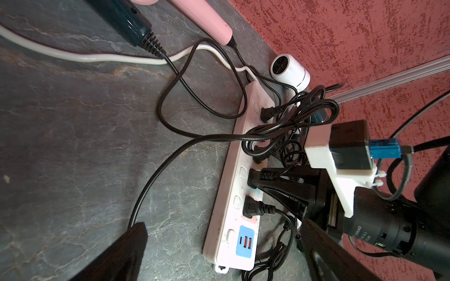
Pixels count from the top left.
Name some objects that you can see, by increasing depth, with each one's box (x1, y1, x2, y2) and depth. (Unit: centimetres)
- black power cable: [128, 38, 339, 228], 18.5 cm
- white power strip: [203, 81, 274, 274], 20.5 cm
- pink hair tool: [131, 0, 236, 47], 24.3 cm
- black power cable: [241, 209, 296, 281], 27.4 cm
- white cylindrical device: [270, 54, 310, 101], 41.3 cm

